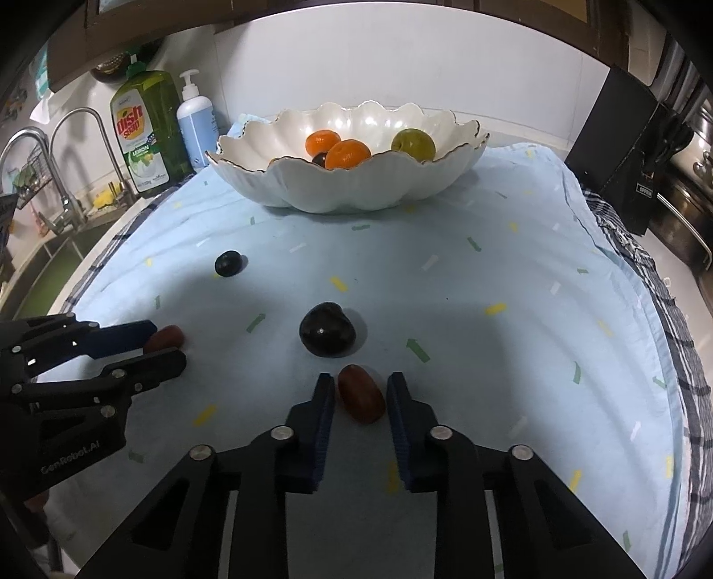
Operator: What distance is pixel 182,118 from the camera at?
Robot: 27.6 cm
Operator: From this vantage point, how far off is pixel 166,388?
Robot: 12.6 cm
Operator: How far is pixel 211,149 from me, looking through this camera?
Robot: 33.8 cm
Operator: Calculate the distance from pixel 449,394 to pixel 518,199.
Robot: 23.9 cm
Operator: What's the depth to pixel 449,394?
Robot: 12.1 cm
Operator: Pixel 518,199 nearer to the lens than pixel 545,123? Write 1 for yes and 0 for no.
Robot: 1
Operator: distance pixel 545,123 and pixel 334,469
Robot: 53.2 cm
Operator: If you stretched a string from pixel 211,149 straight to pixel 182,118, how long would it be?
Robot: 7.9 cm
